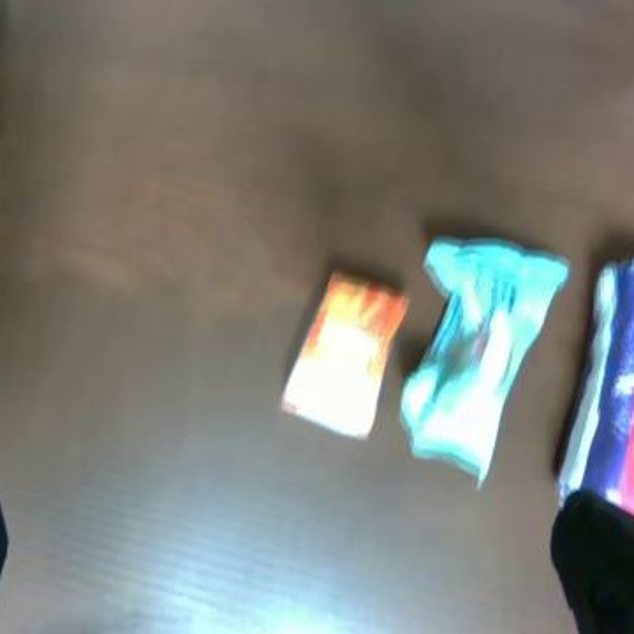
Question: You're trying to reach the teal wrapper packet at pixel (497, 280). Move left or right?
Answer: My answer: right.

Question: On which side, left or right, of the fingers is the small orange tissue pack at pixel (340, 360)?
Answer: Right, I think.

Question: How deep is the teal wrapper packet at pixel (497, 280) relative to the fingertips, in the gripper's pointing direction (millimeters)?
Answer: The teal wrapper packet at pixel (497, 280): 206 mm.

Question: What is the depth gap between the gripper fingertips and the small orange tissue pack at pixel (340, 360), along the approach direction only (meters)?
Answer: 0.191 m or so.

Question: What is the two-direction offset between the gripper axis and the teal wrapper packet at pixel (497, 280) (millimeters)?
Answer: Go 115 mm to the right and 42 mm down.

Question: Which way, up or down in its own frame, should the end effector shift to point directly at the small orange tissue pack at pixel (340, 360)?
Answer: Move down.

